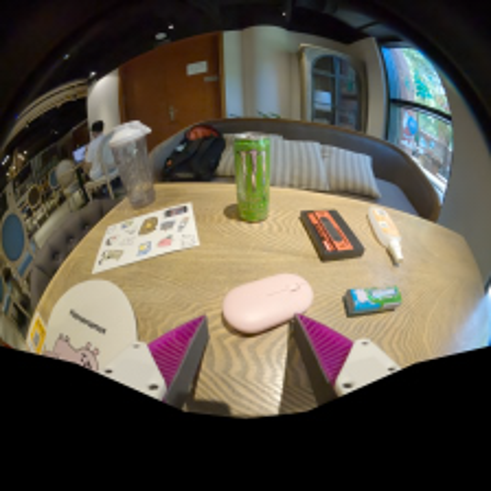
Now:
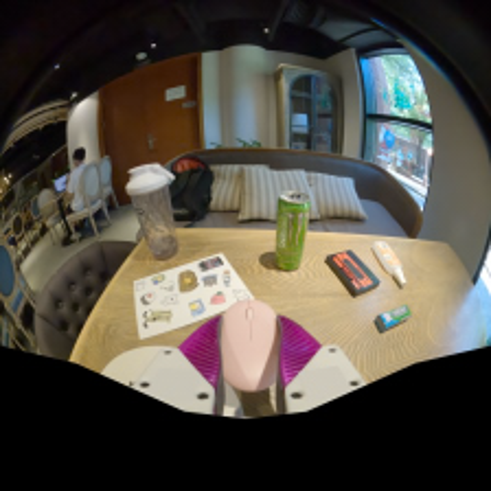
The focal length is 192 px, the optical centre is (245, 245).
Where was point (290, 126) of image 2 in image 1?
[312, 102]
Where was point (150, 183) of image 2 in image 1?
[126, 136]
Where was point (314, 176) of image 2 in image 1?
[329, 149]
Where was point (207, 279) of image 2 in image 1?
[165, 224]
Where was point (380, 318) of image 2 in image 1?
[349, 295]
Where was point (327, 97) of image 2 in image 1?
[353, 79]
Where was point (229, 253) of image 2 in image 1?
[197, 203]
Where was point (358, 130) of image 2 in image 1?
[381, 113]
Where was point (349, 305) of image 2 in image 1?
[312, 270]
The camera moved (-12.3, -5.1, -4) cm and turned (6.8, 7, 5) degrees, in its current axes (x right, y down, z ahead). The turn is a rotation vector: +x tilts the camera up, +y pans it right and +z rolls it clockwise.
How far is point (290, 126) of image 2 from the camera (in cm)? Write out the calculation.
In image 1: (312, 102)
Lens distortion: too large to triangulate
Depth ≈ 200.8 cm
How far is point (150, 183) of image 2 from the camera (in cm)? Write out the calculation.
In image 1: (126, 136)
Lens distortion: too large to triangulate
Depth ≈ 31.8 cm
